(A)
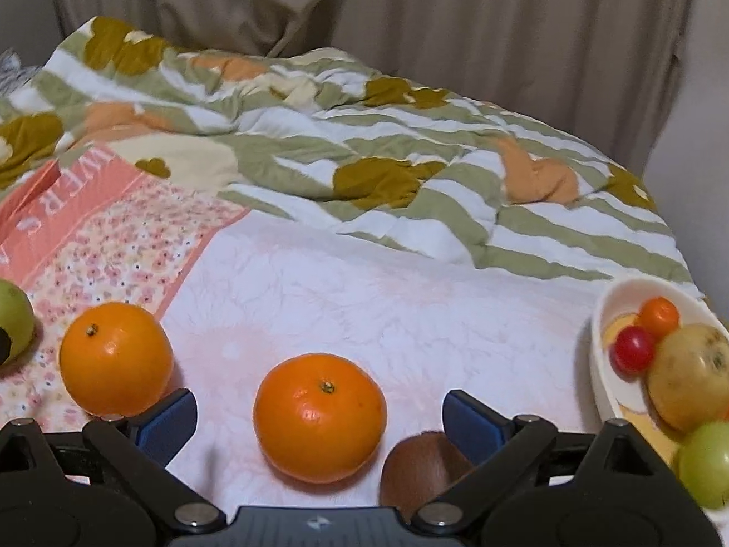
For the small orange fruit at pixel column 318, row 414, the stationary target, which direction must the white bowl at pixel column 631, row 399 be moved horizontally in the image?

left

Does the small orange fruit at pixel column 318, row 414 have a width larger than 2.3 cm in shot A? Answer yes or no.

yes

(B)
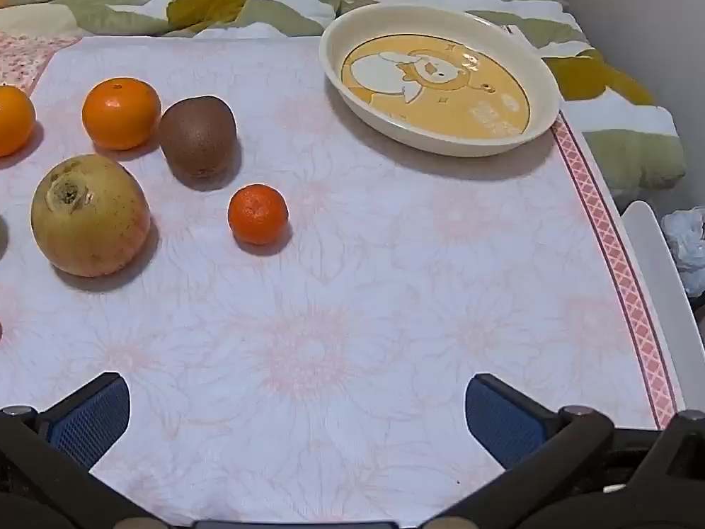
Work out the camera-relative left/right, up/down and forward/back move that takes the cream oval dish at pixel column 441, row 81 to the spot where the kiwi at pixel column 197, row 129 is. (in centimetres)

18.8 cm left / 6.6 cm down / 9.0 cm back

